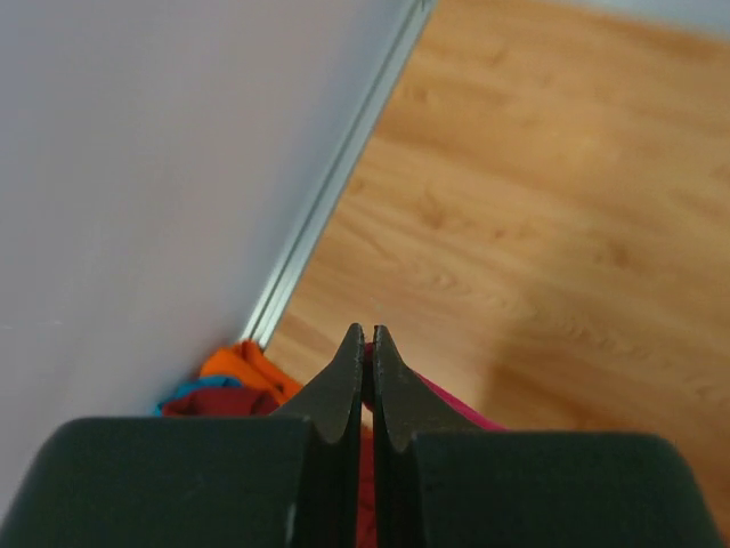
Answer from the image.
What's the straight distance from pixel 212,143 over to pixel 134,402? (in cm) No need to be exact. 26
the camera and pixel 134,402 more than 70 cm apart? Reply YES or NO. NO
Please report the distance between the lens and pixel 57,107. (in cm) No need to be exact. 26
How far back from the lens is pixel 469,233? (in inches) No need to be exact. 18
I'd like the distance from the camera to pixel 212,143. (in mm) 377
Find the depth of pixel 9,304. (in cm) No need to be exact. 28
